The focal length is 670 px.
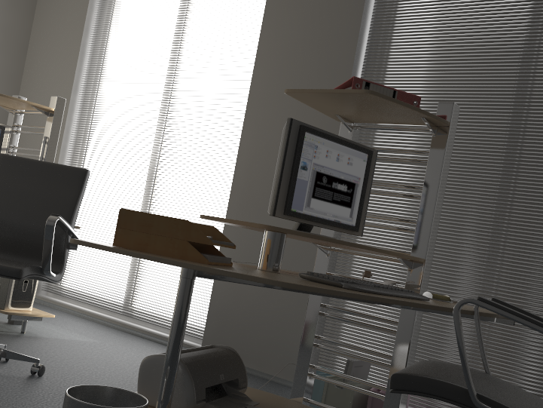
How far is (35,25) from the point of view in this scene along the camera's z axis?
6.38 meters

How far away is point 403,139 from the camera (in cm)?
400

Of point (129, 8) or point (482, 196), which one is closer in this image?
point (482, 196)

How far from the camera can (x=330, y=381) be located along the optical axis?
3007 mm

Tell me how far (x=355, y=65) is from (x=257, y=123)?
0.78 metres

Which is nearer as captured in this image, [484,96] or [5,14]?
[484,96]

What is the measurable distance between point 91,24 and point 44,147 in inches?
74.2

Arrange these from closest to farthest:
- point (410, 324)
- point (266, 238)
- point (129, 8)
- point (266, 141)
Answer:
point (266, 238), point (410, 324), point (266, 141), point (129, 8)

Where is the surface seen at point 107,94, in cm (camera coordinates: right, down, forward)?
(-139, -92, 569)

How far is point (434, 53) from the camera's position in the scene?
398 cm

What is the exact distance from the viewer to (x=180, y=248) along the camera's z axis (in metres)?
1.93

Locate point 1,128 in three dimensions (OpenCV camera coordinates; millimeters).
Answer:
(-1802, -502, 4485)

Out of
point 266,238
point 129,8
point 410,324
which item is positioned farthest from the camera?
point 129,8

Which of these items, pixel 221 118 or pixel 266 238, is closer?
pixel 266 238

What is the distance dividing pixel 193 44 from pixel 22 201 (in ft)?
7.38

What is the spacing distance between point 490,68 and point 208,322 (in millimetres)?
2413

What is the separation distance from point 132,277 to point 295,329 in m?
1.62

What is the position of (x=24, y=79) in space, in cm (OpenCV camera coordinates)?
(-233, -117, 635)

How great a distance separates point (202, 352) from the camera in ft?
7.11

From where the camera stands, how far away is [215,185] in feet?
16.3

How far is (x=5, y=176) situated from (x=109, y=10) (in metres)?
3.01

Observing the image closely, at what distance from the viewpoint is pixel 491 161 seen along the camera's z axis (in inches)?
145

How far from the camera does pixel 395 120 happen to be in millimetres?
2919
